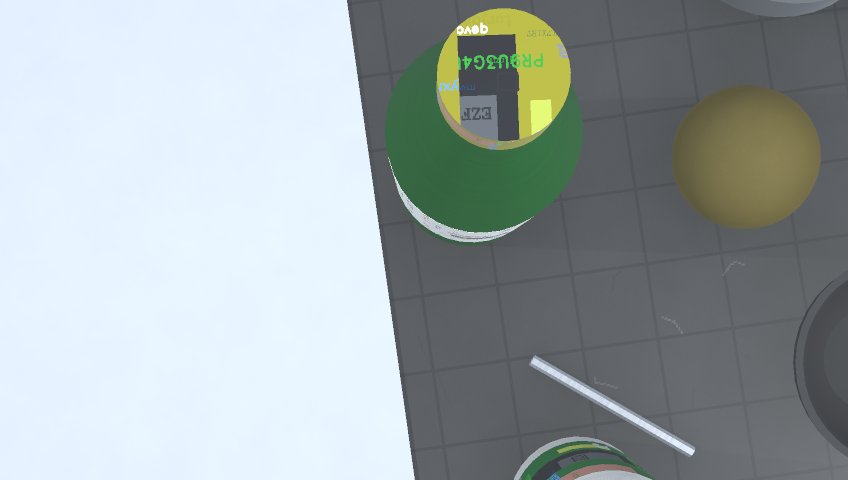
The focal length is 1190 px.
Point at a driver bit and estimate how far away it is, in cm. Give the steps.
Position in the image: (612, 406)
Endpoints: (531, 359), (693, 452)
Span in the image = √((693 − 531)² + (452 − 359)²) = 187 px
Actual span ≈ 7.7 cm
Depth = focal length × actual span ÷ span in the image = 1190 × 7.7 ÷ 187 = 49.0 cm
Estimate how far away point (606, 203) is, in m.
0.497
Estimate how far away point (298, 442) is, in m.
1.352
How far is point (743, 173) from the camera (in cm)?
44.3
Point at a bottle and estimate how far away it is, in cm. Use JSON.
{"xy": [484, 128], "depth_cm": 26.6}
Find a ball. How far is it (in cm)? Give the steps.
Position in the image: (746, 157)
Endpoints: (672, 157), (820, 157)
Span in the image = 820 − 672 = 148 px
Actual span ≈ 5.5 cm
Depth = focal length × actual span ÷ span in the image = 1190 × 5.5 ÷ 148 = 44.2 cm
